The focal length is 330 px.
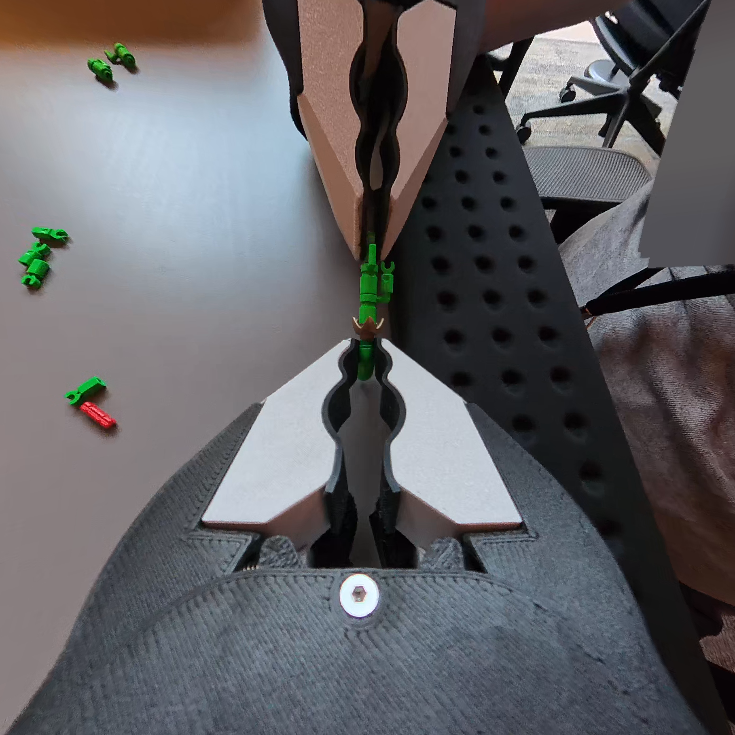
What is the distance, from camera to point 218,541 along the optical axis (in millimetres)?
61

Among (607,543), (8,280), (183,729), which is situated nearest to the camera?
(183,729)

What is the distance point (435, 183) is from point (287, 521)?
19.4 centimetres

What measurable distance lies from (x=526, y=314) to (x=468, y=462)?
0.11 meters

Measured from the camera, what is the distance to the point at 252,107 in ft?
0.75

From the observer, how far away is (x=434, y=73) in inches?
5.26

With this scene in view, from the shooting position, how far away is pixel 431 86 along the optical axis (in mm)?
134

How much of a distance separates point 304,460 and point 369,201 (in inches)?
4.42

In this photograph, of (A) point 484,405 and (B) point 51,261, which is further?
(B) point 51,261

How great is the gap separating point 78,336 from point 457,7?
220mm

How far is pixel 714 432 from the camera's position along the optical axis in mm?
170

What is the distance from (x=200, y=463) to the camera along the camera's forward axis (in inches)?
3.03

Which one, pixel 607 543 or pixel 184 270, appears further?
pixel 184 270

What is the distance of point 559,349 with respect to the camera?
15.6cm

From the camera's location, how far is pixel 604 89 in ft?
4.42

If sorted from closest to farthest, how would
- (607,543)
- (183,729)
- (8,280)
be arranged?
(183,729) → (607,543) → (8,280)

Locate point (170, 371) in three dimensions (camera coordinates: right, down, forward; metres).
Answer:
(-0.094, 0.002, 0.155)

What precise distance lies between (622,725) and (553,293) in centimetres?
16.8

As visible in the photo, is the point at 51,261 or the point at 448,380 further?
the point at 51,261

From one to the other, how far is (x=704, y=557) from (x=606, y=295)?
16.5 cm

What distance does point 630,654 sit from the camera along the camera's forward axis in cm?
4.7

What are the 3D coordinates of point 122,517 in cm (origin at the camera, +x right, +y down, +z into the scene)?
(-9.8, 6.0, 13.1)

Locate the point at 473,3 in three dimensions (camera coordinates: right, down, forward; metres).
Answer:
(0.043, -0.149, 0.134)
